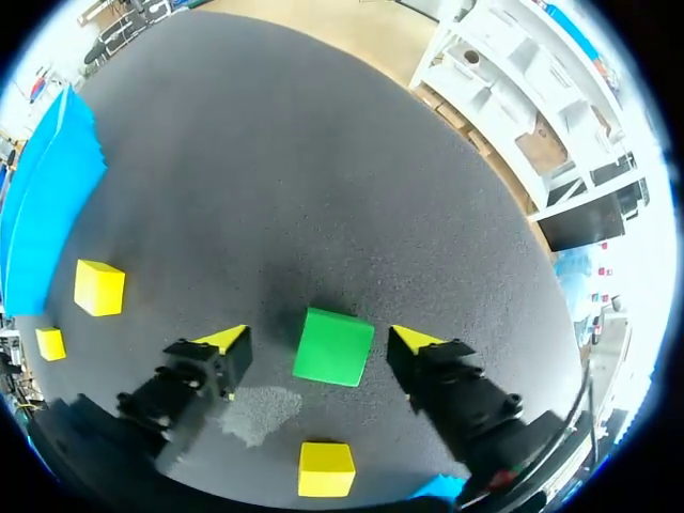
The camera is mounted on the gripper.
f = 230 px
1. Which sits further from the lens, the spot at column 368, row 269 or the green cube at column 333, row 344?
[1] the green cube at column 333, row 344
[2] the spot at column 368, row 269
[2] the spot at column 368, row 269
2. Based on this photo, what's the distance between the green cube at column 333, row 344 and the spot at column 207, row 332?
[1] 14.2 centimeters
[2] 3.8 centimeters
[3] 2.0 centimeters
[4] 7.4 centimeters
[4] 7.4 centimeters
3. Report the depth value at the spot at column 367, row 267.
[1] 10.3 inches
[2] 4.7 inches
[2] 4.7 inches
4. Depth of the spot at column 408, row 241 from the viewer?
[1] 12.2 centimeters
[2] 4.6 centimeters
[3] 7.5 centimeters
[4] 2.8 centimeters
[1] 12.2 centimeters
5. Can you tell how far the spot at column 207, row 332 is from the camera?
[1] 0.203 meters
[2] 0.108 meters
[2] 0.108 meters
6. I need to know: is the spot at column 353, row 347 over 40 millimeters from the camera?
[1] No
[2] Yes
[2] Yes
